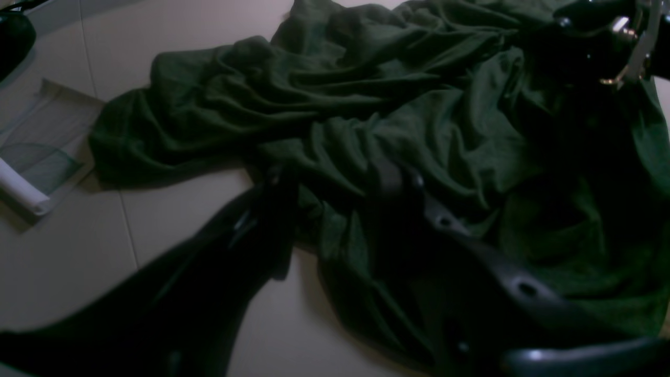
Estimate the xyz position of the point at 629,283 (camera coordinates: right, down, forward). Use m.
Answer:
(0.189, 0.060, 0.182)

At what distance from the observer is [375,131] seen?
0.22 meters

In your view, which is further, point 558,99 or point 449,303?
point 558,99

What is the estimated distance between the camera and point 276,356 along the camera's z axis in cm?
16.9

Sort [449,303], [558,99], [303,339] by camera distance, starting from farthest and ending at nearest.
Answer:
[558,99]
[303,339]
[449,303]

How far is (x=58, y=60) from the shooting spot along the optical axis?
0.29 metres

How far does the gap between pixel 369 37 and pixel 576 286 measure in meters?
0.25

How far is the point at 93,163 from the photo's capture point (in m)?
0.23

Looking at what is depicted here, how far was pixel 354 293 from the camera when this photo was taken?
17.7 centimetres

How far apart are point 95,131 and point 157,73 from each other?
0.231 feet

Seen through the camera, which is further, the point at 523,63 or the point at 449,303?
the point at 523,63

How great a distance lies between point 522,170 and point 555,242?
53 mm

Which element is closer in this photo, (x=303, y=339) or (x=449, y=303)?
(x=449, y=303)

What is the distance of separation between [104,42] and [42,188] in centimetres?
18.8

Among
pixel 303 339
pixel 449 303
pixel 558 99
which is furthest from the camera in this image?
pixel 558 99

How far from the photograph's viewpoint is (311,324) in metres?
0.18

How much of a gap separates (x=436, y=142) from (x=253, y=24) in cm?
26.2

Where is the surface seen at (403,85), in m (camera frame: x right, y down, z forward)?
(0.053, -0.089, 0.238)

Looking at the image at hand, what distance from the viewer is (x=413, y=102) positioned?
0.24 metres

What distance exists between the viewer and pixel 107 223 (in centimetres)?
21.0

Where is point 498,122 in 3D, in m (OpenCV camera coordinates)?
(0.125, -0.055, 0.225)

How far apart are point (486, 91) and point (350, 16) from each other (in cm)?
15.9

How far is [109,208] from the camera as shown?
216 millimetres
